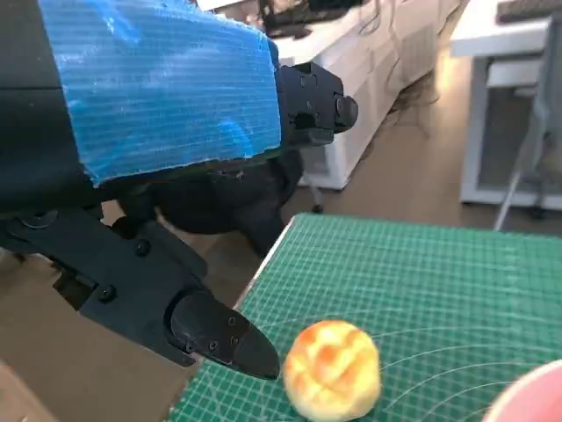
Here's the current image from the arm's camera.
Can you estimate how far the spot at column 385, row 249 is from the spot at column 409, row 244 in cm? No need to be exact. ~3 cm
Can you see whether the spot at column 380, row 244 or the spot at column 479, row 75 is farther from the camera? the spot at column 479, row 75
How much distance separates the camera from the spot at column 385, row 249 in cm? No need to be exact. ~40 cm
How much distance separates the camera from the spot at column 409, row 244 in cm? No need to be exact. ~40 cm
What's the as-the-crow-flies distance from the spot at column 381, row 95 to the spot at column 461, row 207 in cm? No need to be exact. ~94 cm
